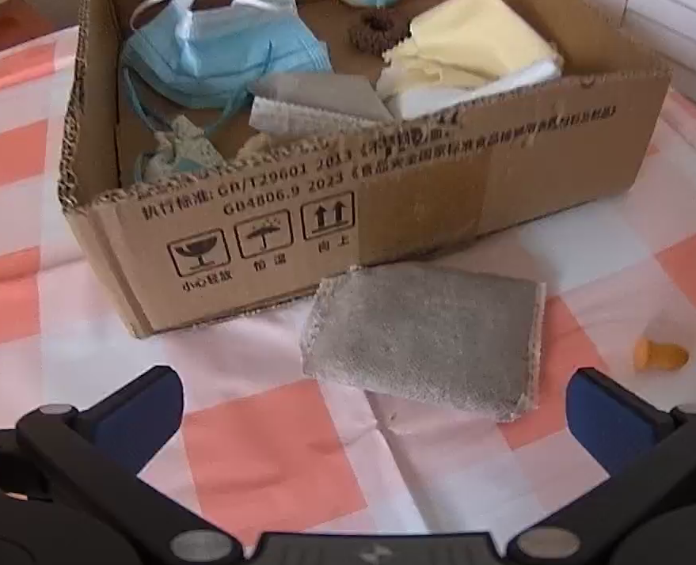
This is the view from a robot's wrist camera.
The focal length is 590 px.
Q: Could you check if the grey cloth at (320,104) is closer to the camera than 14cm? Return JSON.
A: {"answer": false}
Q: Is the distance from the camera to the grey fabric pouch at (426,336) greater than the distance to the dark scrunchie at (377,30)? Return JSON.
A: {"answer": false}
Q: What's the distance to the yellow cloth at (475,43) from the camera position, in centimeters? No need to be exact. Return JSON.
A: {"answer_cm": 29}
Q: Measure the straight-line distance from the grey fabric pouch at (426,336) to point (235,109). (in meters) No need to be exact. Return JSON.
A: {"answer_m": 0.16}
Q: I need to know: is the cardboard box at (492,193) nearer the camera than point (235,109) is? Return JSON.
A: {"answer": true}
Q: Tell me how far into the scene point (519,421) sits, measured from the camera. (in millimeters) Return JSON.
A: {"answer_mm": 211}
